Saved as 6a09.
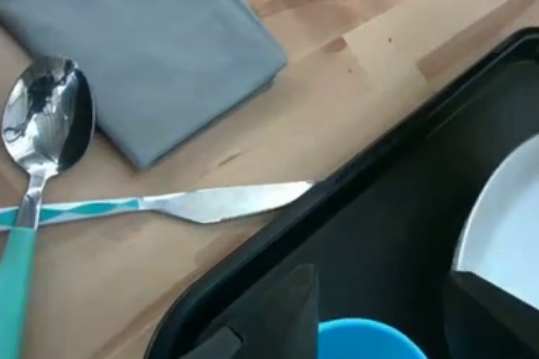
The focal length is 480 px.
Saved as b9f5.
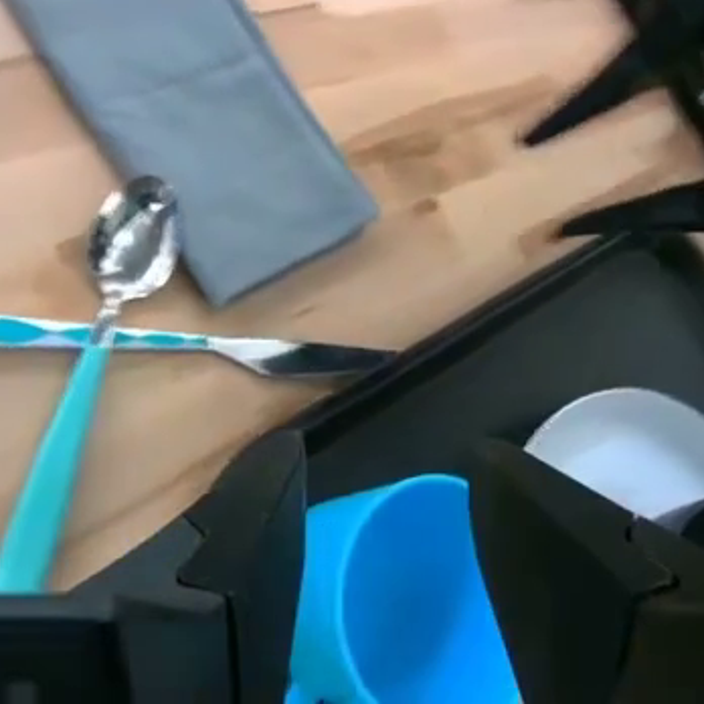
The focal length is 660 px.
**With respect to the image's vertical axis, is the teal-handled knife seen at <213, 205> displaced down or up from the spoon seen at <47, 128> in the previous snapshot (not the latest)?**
Down.

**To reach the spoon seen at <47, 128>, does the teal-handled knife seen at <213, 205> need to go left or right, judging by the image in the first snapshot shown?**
Left.

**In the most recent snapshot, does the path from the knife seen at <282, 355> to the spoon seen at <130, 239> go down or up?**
Up.

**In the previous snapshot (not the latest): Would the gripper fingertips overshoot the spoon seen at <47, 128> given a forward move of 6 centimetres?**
No.

